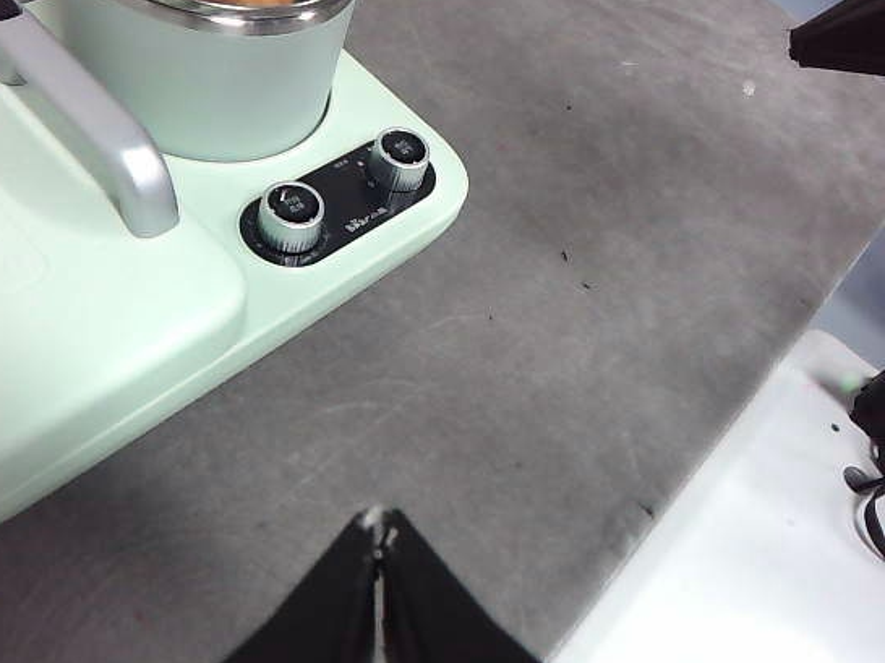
Sweeping across the picture rightward, which of the knob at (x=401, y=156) or the side handle gets touched first? Answer: the side handle
Which horizontal direction in the image must a gripper holding the knob go to deliver it to the side handle, left or right? Answer: left
